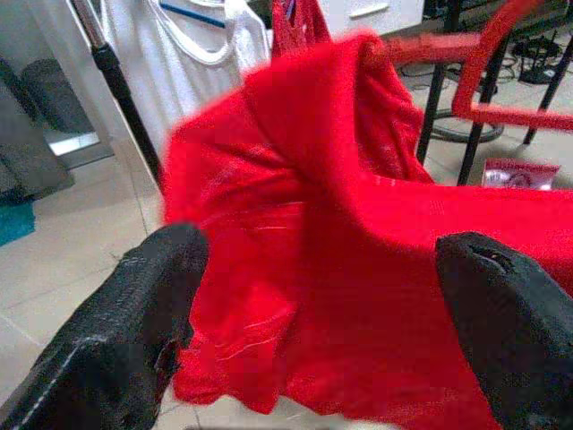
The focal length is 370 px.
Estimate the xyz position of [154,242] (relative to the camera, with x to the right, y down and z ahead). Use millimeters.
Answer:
(-30, 6, 81)

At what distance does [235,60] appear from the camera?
0.501 metres

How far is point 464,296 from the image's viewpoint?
8.5cm

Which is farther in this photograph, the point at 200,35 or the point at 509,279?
the point at 200,35

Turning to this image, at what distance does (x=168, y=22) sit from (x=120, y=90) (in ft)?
0.386

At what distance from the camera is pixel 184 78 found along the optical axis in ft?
1.858

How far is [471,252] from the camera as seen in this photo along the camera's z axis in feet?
0.274

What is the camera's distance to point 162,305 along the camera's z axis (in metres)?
0.071

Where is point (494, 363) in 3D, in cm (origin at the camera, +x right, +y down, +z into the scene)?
(4.2, 3.1, 7.4)

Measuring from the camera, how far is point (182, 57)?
0.543 m

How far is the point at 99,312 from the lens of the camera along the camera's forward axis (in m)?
0.061

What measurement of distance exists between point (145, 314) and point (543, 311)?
0.228 feet

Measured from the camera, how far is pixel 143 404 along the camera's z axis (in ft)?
0.217

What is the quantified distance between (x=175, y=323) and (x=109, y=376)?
0.069 ft

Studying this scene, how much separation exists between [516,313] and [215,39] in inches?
20.81

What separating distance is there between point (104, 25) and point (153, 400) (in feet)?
2.083

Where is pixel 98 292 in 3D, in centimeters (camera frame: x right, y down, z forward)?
(-3.5, 1.4, 6.7)

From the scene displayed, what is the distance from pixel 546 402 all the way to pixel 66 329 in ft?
0.266

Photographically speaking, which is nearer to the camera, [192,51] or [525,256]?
[525,256]

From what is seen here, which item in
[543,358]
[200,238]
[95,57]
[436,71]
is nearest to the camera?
[543,358]

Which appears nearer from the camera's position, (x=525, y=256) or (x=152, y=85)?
(x=525, y=256)

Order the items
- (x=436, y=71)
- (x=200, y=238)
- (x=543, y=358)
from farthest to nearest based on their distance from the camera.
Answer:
(x=436, y=71) → (x=200, y=238) → (x=543, y=358)

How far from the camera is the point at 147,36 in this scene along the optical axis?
544 mm
